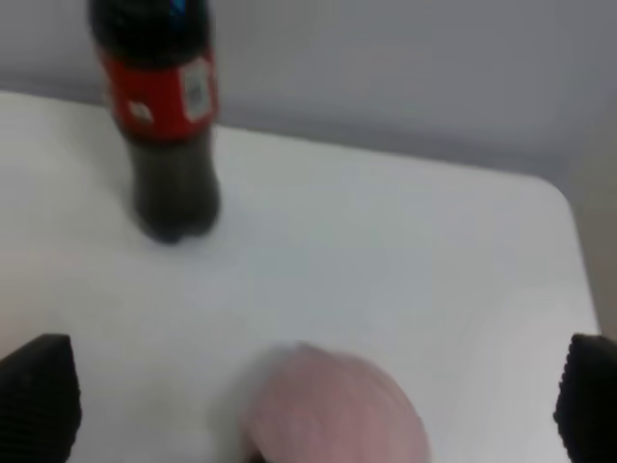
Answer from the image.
Can you tell me the distance from the gripper's fingers to the bottle at (x=163, y=126)? In m, please.
0.236
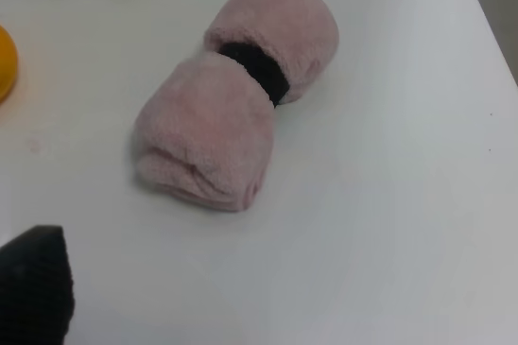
Can you tell me the distance from the gripper's fingers to the pink rolled towel at (x=235, y=91)? In m, please.
0.260
